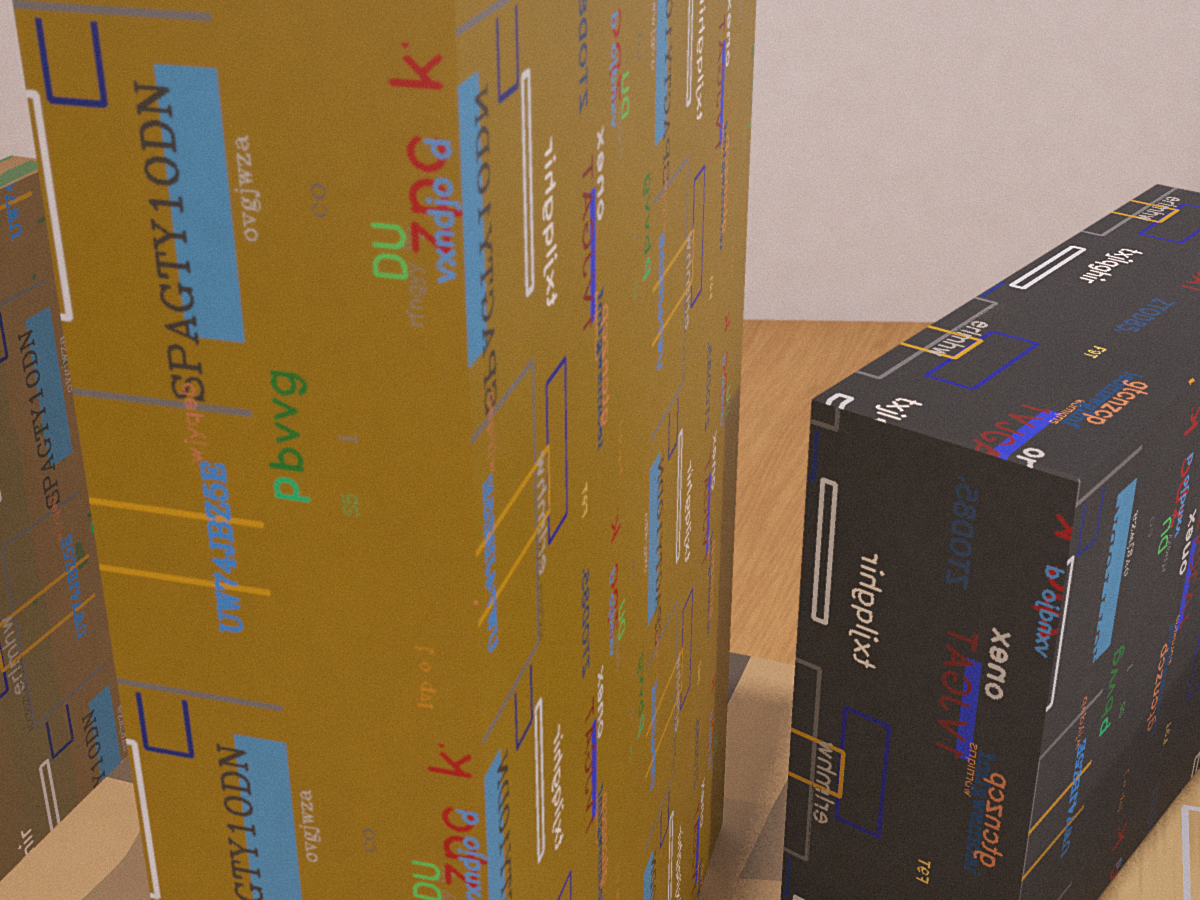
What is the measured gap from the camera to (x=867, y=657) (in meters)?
0.39

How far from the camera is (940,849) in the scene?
1.293ft

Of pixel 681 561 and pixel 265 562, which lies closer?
pixel 265 562

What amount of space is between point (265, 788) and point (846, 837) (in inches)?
7.93

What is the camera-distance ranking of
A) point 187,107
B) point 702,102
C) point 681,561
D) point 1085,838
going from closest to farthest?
point 187,107 < point 702,102 < point 681,561 < point 1085,838

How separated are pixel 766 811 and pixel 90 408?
0.29m

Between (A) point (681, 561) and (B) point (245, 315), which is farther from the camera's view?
(A) point (681, 561)

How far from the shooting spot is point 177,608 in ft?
0.78

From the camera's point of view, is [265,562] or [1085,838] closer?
[265,562]

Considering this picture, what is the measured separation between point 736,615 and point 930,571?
1674 millimetres

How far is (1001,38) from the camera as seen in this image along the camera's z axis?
2625 mm

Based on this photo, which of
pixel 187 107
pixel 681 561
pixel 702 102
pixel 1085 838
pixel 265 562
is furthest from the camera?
pixel 1085 838

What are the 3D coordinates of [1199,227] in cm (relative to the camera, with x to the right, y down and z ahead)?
(16.5, -6.1, 46.8)

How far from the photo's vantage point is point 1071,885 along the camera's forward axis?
0.42m

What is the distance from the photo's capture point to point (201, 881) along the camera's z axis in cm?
26.0

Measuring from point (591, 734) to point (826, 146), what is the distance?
8.200ft

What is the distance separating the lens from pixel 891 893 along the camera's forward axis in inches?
16.11

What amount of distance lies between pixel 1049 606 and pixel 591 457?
12.6cm

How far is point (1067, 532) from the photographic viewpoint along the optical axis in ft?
1.12

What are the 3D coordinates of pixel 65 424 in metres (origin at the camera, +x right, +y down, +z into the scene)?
(-0.187, -0.009, 0.596)

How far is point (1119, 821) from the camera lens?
43.5 cm

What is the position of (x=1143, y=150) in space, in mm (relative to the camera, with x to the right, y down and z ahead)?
(861, -475, 2696)

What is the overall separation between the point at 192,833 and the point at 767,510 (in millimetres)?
2025
